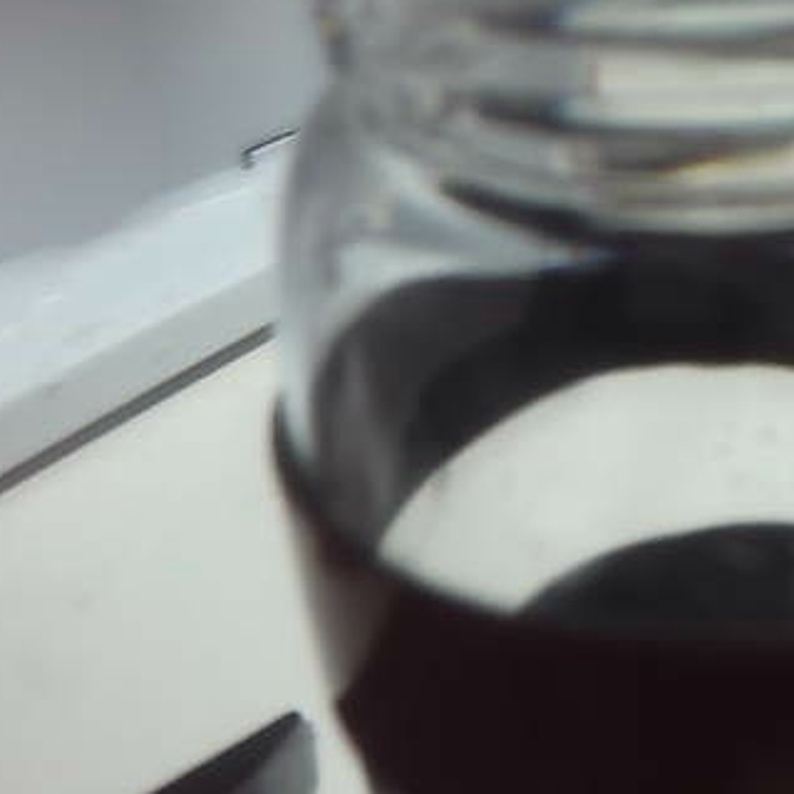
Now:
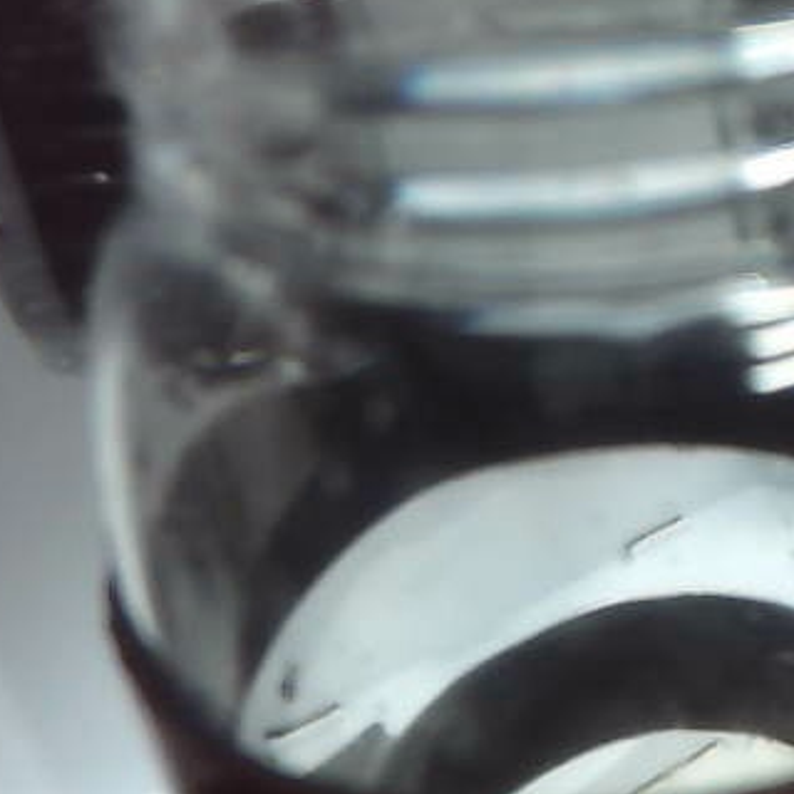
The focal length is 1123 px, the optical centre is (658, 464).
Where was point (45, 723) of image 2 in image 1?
out of view
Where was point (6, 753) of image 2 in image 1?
out of view
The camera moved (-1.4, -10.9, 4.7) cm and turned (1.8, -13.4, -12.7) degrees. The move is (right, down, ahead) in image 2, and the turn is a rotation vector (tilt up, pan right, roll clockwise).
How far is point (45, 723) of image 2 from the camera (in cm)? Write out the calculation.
In image 1: out of view, so can't triangulate
Depth ≈ 20.0 cm
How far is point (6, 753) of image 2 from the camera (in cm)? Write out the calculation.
In image 1: out of view, so can't triangulate
Depth ≈ 19.2 cm
